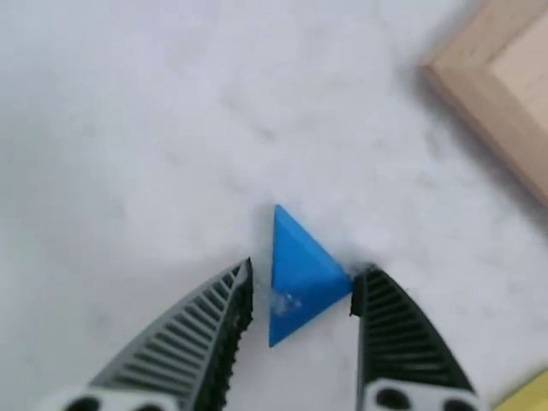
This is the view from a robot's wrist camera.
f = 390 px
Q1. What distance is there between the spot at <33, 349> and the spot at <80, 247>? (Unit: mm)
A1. 49 millimeters

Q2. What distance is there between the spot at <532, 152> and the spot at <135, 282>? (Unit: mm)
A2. 122 millimeters

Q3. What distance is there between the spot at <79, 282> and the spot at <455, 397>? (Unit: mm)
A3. 112 millimeters

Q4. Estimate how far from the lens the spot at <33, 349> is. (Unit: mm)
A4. 138 millimeters

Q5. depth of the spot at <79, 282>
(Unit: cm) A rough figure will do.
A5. 13 centimeters

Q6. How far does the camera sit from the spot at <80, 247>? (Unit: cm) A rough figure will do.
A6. 12 centimeters

